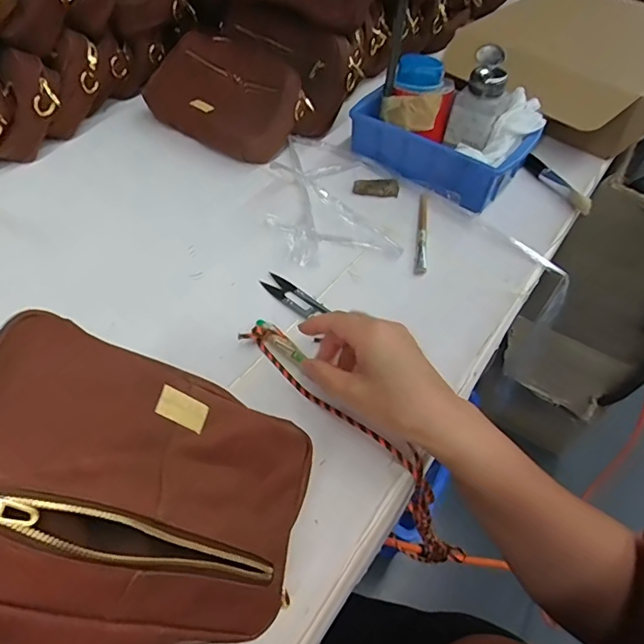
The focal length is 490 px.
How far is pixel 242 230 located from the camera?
0.527 metres

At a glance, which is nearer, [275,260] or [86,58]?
[275,260]

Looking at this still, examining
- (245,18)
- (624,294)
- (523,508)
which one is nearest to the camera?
(523,508)

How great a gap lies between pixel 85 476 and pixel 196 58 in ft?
1.914

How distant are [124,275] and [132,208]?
9.2cm

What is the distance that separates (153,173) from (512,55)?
487 millimetres

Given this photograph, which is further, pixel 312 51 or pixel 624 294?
pixel 624 294

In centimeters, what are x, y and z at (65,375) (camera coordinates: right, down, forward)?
(-11.4, 2.4, 21.9)

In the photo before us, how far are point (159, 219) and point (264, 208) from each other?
11.4cm

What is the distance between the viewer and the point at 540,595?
1.205ft

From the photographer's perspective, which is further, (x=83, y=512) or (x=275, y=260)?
(x=275, y=260)

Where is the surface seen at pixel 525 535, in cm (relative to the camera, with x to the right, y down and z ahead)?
(14.3, 15.0, 34.5)

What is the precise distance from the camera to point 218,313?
472mm

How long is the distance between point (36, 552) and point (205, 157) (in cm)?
50.9

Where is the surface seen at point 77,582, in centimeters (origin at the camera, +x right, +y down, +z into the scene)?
(-10.0, 10.6, 20.1)

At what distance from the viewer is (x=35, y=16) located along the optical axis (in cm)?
53.6

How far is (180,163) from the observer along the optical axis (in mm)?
591

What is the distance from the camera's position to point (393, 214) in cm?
55.4

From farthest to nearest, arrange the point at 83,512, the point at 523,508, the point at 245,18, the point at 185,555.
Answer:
the point at 245,18 > the point at 523,508 > the point at 185,555 > the point at 83,512

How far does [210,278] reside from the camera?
490mm

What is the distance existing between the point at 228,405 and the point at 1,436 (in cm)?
11.1

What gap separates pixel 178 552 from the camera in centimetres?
22.4

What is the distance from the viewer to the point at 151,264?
1.642 ft
